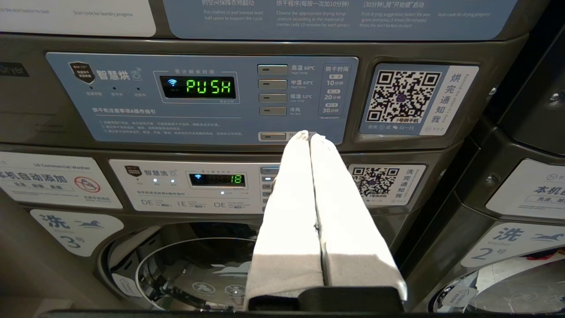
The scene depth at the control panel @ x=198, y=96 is 282 millimetres.
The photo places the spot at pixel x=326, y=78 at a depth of 270 millimetres.
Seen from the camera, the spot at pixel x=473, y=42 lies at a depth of 255 millimetres.
